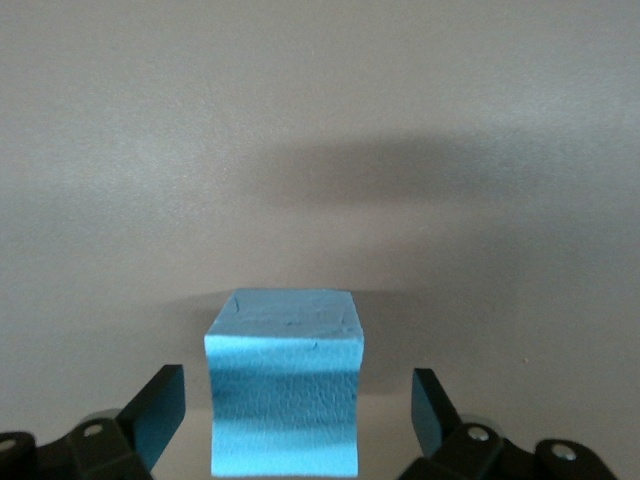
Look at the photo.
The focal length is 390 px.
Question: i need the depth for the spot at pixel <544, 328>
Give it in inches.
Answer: about 7.6in

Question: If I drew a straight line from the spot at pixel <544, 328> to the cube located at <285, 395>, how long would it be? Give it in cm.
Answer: about 13.8cm

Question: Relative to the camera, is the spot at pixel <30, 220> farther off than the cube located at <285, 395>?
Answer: yes

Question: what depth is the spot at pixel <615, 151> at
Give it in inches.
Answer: about 7.1in

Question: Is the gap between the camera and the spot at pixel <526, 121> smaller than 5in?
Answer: no

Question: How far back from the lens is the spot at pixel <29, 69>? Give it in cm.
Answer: about 16.7cm

